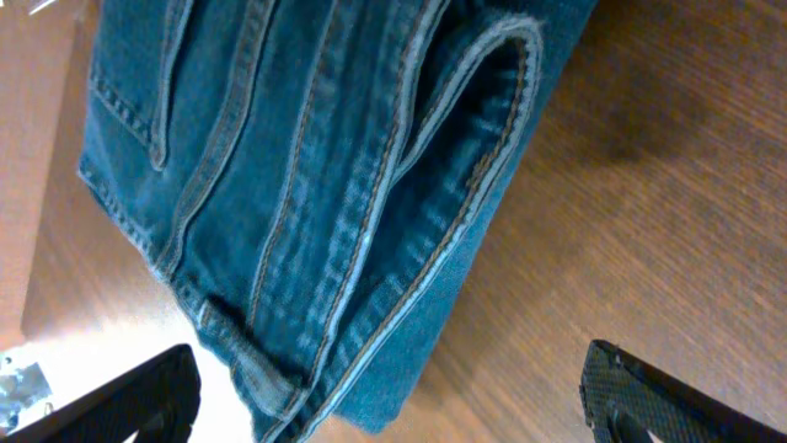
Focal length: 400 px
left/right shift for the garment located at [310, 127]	left 1 inch
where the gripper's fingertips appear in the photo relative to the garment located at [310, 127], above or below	below
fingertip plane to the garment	2 inches
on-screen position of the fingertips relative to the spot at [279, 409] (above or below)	above
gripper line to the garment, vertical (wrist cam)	up 2 inches
